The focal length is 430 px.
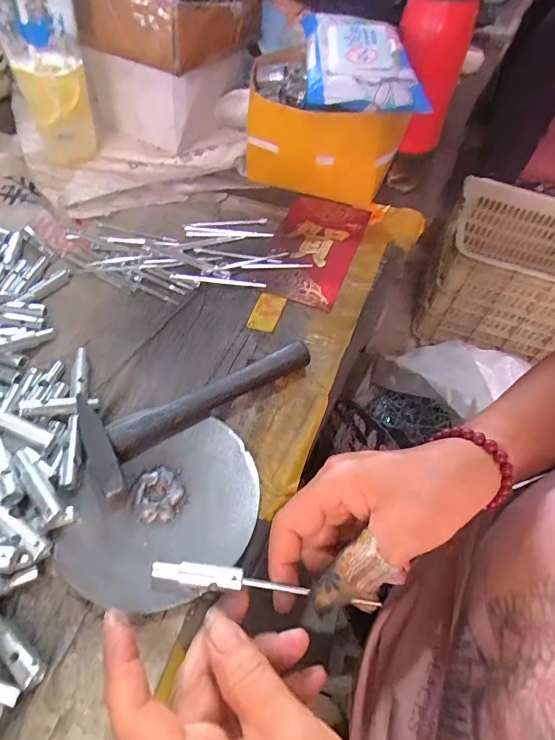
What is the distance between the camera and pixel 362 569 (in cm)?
22.3

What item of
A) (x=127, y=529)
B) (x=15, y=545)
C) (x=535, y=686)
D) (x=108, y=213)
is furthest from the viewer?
(x=108, y=213)

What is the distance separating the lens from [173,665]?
229 mm

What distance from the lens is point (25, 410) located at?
287mm

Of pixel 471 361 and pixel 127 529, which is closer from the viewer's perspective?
pixel 127 529

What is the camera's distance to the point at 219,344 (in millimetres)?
363

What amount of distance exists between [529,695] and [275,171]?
1.613 ft

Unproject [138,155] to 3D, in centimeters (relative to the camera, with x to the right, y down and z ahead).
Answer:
(-16.9, -26.1, 51.7)

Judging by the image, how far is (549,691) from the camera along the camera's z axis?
0.648 ft

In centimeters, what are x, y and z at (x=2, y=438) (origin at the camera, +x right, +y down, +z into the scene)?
(-17.9, 4.5, 27.7)

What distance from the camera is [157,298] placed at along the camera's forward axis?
387 mm

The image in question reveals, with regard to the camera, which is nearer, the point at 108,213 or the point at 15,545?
the point at 15,545

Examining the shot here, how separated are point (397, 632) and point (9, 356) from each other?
1.265ft

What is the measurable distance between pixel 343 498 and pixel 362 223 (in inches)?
13.16

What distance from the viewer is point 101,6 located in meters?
0.409

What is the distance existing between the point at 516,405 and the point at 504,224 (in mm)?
1328

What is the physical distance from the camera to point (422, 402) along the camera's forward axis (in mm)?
1004

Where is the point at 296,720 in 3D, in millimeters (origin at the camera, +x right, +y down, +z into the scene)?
(8, 153, 186)

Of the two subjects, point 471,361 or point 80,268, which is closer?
point 80,268

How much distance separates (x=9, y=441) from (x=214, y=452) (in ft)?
0.436

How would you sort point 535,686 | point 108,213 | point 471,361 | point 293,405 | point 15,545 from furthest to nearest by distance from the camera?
point 471,361 → point 108,213 → point 293,405 → point 15,545 → point 535,686

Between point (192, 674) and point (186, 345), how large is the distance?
0.228 m

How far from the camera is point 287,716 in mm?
186
